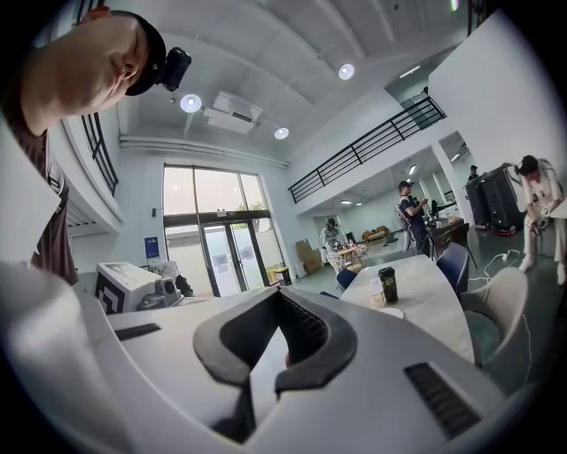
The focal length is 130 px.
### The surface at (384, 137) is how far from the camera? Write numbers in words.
Three hundred one centimetres.

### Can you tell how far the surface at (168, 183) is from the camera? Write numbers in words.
Three hundred six centimetres.

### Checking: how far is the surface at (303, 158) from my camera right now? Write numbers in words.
Five hundred twenty-four centimetres.

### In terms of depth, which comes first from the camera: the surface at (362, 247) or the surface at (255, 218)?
The surface at (362, 247).

